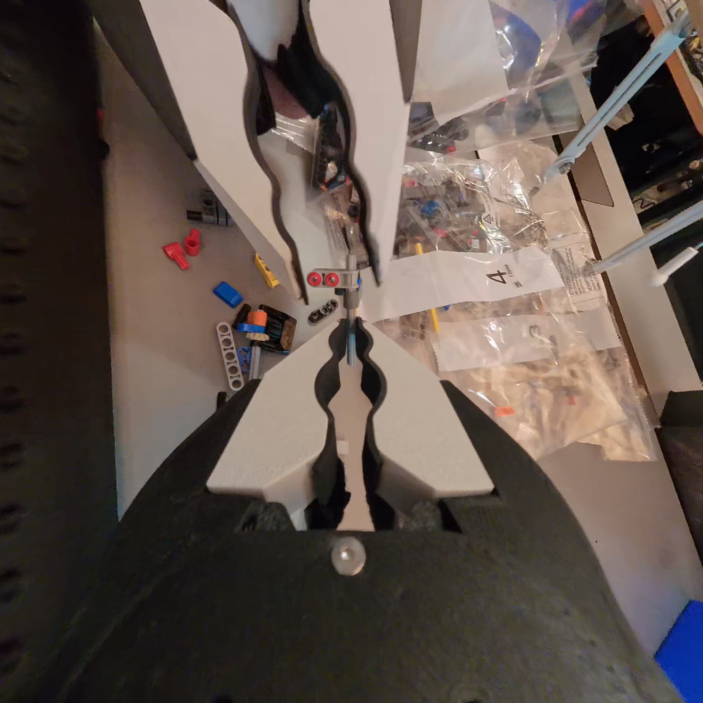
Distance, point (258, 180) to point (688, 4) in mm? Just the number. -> 353
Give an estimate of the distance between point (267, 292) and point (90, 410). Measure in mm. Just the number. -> 106
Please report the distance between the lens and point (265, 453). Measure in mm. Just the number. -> 71
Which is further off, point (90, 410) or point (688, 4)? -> point (688, 4)
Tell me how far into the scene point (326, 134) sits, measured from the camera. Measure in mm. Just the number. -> 210
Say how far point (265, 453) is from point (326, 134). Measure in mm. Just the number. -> 227
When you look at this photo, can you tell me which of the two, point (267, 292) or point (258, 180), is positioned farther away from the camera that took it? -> point (267, 292)
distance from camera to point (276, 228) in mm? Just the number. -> 113
